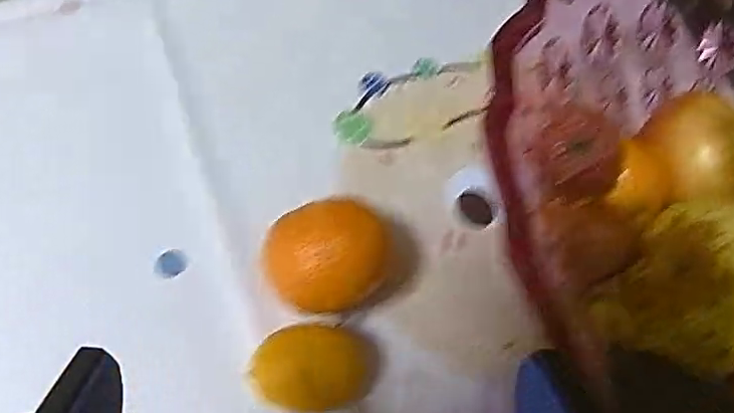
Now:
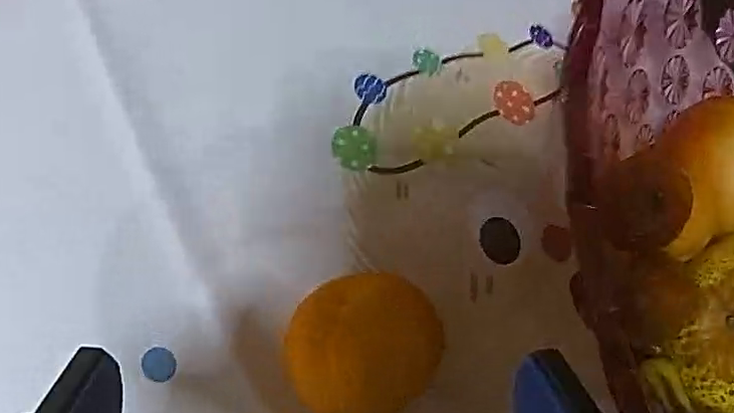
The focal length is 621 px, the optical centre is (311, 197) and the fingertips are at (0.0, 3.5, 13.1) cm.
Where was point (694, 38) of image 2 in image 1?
[674, 50]
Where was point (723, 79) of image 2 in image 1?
[708, 87]
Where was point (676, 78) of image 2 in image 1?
[659, 86]
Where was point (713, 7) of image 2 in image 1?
[694, 23]
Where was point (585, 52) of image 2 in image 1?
[521, 38]
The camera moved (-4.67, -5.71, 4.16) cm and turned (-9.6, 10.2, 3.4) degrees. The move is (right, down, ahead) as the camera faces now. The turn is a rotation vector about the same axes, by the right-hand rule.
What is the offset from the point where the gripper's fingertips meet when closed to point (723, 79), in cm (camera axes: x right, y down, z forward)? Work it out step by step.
Match in image 1: (708, 87)
Lens distortion: large, but it mostly cancels out here
Corrected for the turn = (708, 87) rotated by (9.6, -10.2, -3.4) degrees = (571, -29)
Shift in x = 571 - 723 = -152 px
Pixels from centre = 571 - 311 = 260 px
Depth = (focal length * move right - pixels from centre * move ahead) / shift = (621 * (-4.67) - 260 * 4.16) / (-152) = (-2900.07 - 1081.6) / (-152) = -3981.67 / (-152) = 26.2 cm
Right of the camera ≈ 21.1 cm
Down from the camera ≈ -6.0 cm
Offset = (right, down, depth) - fingertips = (21.1, -6.0, 26.2) - (0.0, 3.5, 13.1) = (21.1, -9.5, 13.1) cm
Is that point where the fingertips would close? no
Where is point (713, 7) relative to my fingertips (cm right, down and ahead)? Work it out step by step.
Match in image 1: (694, 23)
Lens distortion: too large to triangulate
Depth ≈ 23.7 cm
Right of the camera ≈ 18.9 cm
Down from the camera ≈ -8.9 cm
Offset = (right, down, depth) - fingertips = (18.9, -8.9, 23.7) - (0.0, 3.5, 13.1) = (18.9, -12.4, 10.6) cm
Is that point where the fingertips would close? no
